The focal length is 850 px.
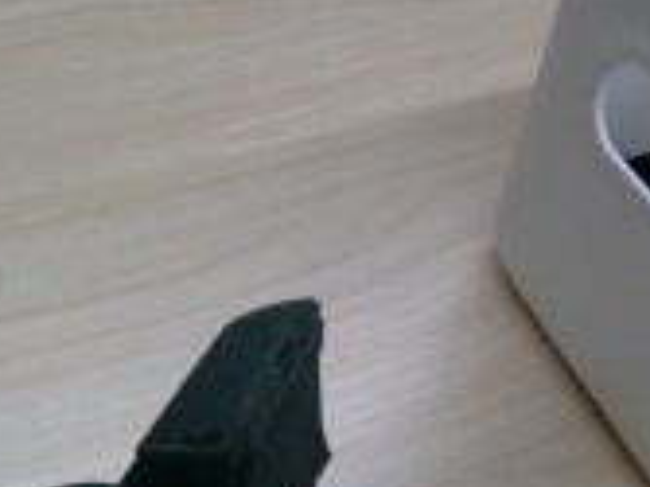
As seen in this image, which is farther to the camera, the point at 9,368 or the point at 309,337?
the point at 9,368

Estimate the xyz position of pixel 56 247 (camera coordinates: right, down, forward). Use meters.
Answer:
(-0.085, 0.002, 0.289)

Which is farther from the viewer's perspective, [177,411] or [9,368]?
[9,368]

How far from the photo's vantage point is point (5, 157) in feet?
1.027

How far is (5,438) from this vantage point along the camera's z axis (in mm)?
242

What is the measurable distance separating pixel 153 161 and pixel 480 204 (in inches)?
4.71

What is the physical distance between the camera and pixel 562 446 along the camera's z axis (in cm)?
25.2

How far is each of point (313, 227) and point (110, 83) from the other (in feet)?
0.334

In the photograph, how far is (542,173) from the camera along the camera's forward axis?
245mm

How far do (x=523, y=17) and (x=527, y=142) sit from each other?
0.575 feet

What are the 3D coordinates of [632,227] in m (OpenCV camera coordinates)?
(0.079, -0.004, 0.210)

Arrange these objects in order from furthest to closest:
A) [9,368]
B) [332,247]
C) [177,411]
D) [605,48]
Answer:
[332,247]
[9,368]
[605,48]
[177,411]

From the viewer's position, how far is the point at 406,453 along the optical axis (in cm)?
24.7

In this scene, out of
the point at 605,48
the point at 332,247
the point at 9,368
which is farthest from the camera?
the point at 332,247

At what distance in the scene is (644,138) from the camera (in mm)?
315

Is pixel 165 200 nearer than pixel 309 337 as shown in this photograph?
No

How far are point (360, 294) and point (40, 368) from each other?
10.0 cm

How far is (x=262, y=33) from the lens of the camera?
1.229 ft

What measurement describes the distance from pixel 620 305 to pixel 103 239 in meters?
0.168

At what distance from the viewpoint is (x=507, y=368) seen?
27.0 cm

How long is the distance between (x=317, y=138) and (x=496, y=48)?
4.20 inches

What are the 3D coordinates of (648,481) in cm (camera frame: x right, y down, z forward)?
(10.0, 7.3, 24.5)

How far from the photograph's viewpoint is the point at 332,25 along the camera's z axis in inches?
15.13
